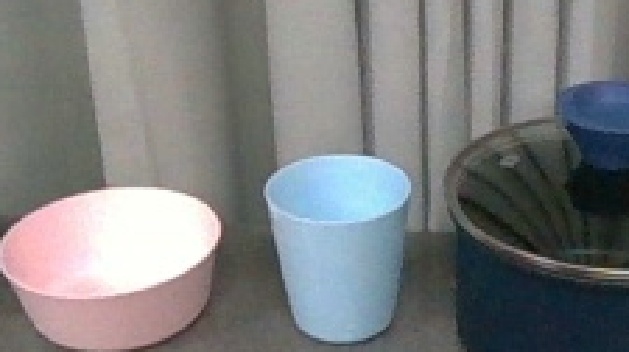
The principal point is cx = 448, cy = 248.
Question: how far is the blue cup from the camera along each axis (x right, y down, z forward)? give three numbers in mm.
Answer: (-53, -6, 570)

